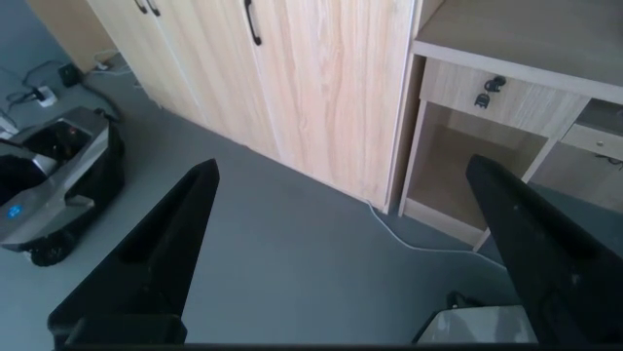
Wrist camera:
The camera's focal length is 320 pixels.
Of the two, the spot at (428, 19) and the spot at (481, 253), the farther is the spot at (481, 253).
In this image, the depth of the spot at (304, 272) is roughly 1029 millimeters.
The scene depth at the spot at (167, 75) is 1196 millimeters.
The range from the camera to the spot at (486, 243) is 1017 millimeters.
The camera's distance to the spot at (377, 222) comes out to 1104 millimeters.
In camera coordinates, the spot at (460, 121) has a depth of 1092 millimeters.
